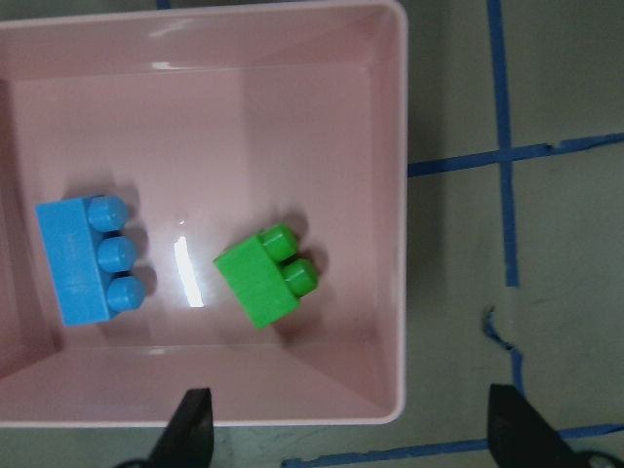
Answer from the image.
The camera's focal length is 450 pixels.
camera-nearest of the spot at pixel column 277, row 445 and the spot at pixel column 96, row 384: spot at pixel column 96, row 384
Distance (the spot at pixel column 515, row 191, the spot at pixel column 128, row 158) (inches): 12
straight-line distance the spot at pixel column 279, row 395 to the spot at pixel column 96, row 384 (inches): 5
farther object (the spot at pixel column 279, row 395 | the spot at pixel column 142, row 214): spot at pixel column 142, row 214
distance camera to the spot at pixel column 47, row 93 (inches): 14
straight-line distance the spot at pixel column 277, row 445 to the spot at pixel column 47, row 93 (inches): 13
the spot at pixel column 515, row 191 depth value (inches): 14
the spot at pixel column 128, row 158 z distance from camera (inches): 14
